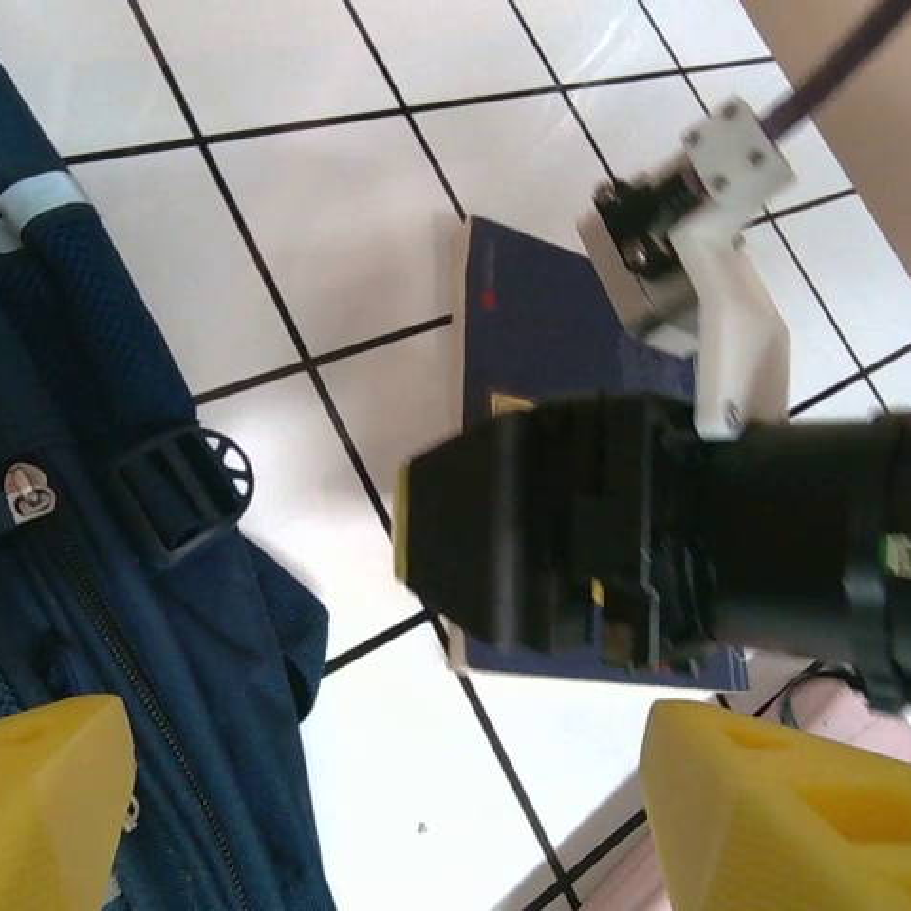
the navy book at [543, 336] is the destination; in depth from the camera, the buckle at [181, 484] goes farther
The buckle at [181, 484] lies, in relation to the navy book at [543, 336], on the left side of it in the image.
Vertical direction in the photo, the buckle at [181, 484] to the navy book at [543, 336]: up.
